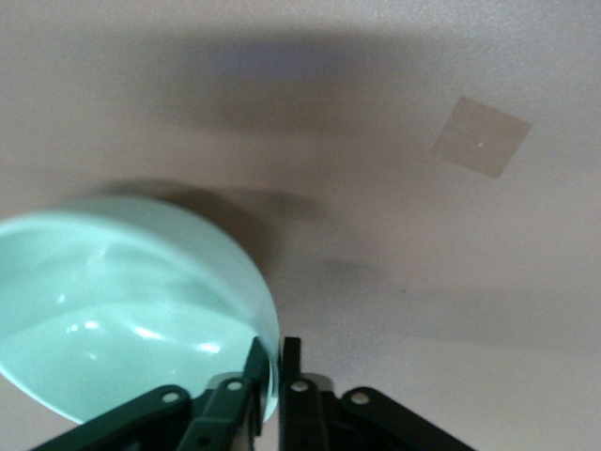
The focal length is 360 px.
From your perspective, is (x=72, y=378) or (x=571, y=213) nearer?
(x=571, y=213)

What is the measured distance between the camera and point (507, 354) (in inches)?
7.52

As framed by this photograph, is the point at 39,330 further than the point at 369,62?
Yes

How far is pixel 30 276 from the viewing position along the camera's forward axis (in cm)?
16.1

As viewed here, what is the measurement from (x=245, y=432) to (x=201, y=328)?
100 mm

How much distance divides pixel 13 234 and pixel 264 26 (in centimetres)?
12.8

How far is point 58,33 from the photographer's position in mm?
141

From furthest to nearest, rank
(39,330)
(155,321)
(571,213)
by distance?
(155,321), (39,330), (571,213)

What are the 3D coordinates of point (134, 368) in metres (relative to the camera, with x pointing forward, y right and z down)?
(0.194, -0.090, 0.076)

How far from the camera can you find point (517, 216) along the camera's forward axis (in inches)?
6.02

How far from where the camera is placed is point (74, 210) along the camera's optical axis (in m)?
0.141

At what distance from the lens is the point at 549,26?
4.69 inches

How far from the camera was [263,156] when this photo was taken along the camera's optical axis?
0.155 meters

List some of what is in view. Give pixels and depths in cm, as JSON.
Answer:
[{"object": "green bowl", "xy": [123, 301], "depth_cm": 19.1}]

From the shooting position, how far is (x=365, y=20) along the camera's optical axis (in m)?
0.125

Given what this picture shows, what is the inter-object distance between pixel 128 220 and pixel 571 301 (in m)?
0.198

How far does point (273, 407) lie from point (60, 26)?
17.6cm

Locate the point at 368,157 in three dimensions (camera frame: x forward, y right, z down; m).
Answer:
(0.149, 0.027, -0.029)
